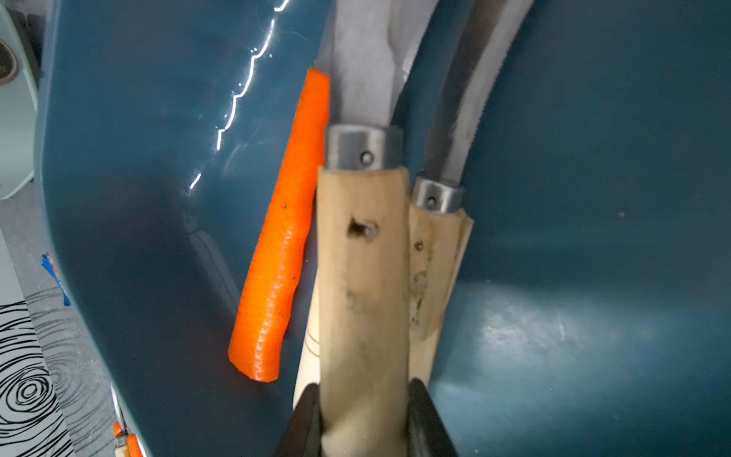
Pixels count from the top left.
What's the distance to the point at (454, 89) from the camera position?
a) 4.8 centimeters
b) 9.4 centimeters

b) 9.4 centimeters

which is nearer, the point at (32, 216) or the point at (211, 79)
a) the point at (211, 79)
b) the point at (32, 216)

a) the point at (211, 79)

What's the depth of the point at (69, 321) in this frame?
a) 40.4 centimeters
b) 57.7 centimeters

a) 40.4 centimeters

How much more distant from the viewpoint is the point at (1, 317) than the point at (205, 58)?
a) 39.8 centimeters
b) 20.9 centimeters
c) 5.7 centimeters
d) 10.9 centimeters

a) 39.8 centimeters

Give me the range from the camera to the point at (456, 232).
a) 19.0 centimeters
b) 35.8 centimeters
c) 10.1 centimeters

c) 10.1 centimeters

